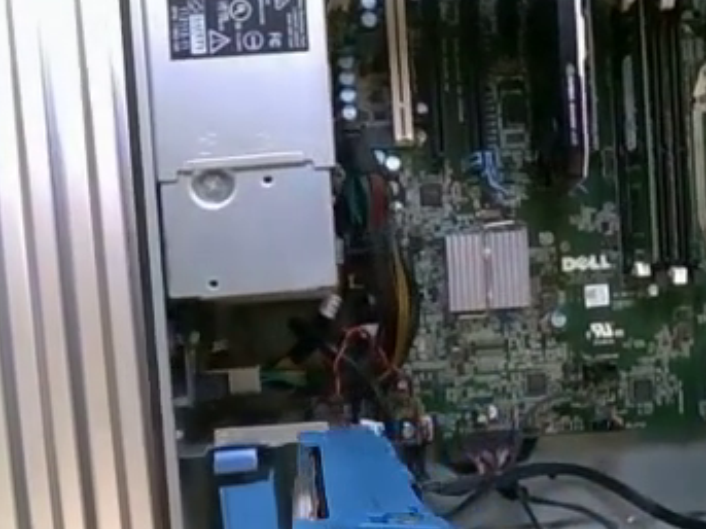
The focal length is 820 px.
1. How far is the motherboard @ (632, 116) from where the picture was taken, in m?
0.438
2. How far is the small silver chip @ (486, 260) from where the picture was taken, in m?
0.441
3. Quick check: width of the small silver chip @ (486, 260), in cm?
4.4
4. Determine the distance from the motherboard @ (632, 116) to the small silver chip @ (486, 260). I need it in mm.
111
